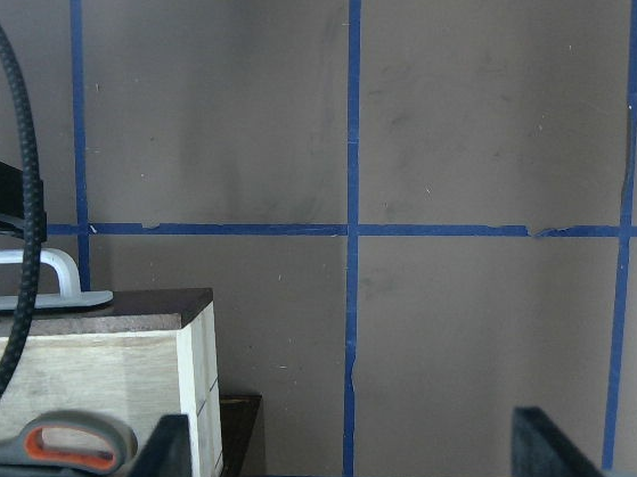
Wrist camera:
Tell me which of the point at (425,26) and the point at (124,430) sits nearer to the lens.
the point at (124,430)
